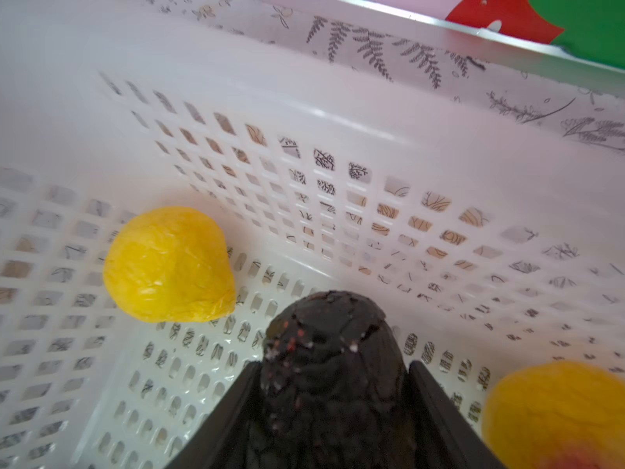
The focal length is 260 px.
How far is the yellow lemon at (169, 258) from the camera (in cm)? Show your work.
Actual span ≈ 4.8 cm
Opposite edges: (169, 207), (170, 320)
Apparent span = √((170 - 169)² + (320 - 207)²) = 113 px
Distance from the camera = focal length × actual span / apparent span = 260 × 4.8 / 113 = 11.0 cm
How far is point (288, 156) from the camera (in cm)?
8.0
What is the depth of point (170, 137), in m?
0.10
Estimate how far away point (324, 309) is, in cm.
7.9
